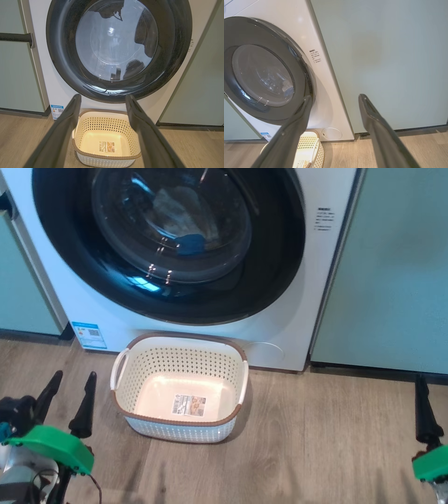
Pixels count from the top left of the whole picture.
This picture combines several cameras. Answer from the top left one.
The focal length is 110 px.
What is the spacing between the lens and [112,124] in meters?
0.629

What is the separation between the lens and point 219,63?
462mm

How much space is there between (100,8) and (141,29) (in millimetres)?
151

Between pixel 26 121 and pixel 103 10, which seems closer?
pixel 103 10

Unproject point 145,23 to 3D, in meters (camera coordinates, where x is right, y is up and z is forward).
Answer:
(0.109, 0.198, 0.375)

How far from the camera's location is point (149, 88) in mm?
475

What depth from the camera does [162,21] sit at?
356 millimetres

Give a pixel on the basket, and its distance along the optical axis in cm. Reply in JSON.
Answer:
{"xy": [104, 160], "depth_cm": 42.4}

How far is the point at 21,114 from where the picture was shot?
68.8cm

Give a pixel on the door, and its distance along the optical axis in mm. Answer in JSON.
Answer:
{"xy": [60, 58], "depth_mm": 404}

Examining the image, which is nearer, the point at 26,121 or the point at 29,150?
the point at 29,150

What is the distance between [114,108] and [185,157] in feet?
1.435

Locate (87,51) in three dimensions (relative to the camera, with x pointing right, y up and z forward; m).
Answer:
(-0.097, 0.126, 0.439)

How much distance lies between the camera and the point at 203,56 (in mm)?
442

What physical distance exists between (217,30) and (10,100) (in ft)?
3.118

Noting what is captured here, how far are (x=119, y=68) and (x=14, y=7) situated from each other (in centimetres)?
42.1

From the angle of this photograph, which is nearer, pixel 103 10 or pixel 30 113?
pixel 103 10

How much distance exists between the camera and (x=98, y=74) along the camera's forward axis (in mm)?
487

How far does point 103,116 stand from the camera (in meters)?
0.607
